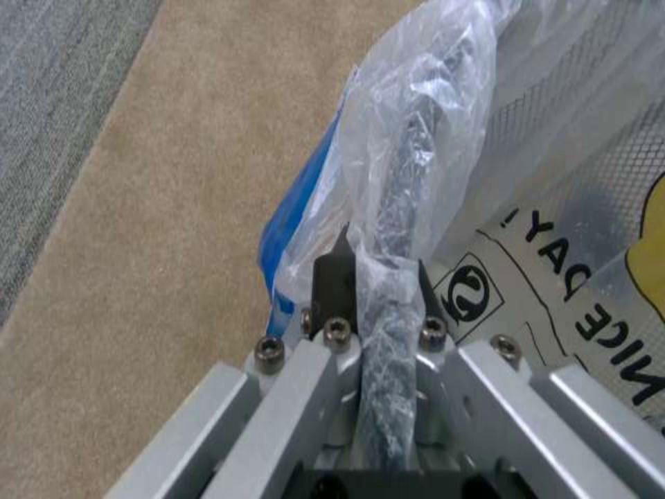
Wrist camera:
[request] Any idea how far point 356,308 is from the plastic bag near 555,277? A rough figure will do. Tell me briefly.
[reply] Straight-line distance, point 356,308 to the plastic bag near 555,277: 7 in.
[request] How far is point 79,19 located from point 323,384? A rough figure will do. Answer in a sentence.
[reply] Point 323,384 lies at a distance from point 79,19 of about 28 in.
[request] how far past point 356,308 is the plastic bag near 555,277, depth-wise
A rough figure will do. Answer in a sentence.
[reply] Seen from the camera, the plastic bag near 555,277 lies further off than point 356,308 by about 4 in.
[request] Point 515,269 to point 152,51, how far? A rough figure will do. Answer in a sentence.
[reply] The vector from point 515,269 to point 152,51 has a length of 23 in.
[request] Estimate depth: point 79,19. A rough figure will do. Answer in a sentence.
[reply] Point 79,19 appears at a camera distance of 22 in.
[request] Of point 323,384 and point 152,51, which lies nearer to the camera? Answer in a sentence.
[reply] Out of point 323,384 and point 152,51, closest to the camera is point 323,384.
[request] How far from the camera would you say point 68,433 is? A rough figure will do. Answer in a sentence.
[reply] Point 68,433 is at a depth of 14 in.
